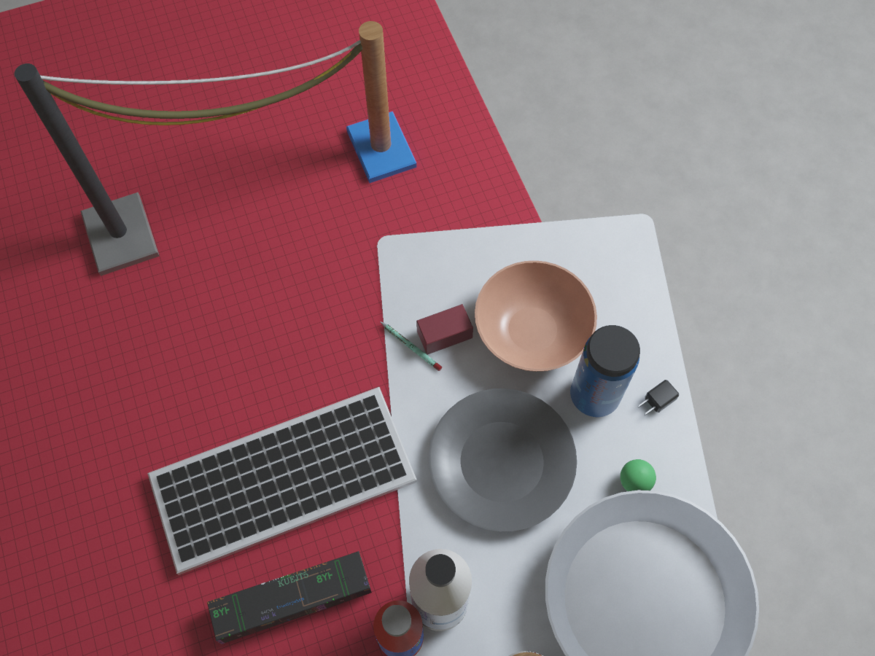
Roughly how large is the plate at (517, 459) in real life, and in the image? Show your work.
Actual span ≈ 17.9 cm
Edges: (429, 459), (576, 459)
Span in the image = 576 - 429 = 147 px
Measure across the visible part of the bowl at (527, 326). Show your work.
Actual span ≈ 14.7 cm
Edges: (506, 363), (563, 267)
Span in the image = √((563 - 506)² + (363 - 267)²) = 112 px
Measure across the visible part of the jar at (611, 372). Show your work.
Actual span ≈ 6.2 cm
Edges: (579, 362), (630, 379)
Span in the image = √((630 - 579)² + (379 - 362)²) = 54 px
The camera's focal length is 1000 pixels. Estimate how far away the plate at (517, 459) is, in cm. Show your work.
Depth = focal length · actual span / span in the image = 1000 · 17.9 / 147 = 121.8 cm
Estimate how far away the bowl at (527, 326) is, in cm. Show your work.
Depth = focal length · actual span / span in the image = 1000 · 14.7 / 112 = 131.2 cm
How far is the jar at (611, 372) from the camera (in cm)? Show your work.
Depth = focal length · actual span / span in the image = 1000 · 6.2 / 54 = 114.8 cm
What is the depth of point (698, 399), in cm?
216.1
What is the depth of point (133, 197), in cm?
137.4
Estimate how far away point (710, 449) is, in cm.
211.5
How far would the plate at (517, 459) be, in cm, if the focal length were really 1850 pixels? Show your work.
Depth = focal length · actual span / span in the image = 1850 · 17.9 / 147 = 225.3 cm
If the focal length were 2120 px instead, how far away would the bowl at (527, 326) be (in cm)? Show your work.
Depth = focal length · actual span / span in the image = 2120 · 14.7 / 112 = 278.2 cm
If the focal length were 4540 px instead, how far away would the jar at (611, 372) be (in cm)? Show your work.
Depth = focal length · actual span / span in the image = 4540 · 6.2 / 54 = 521.3 cm
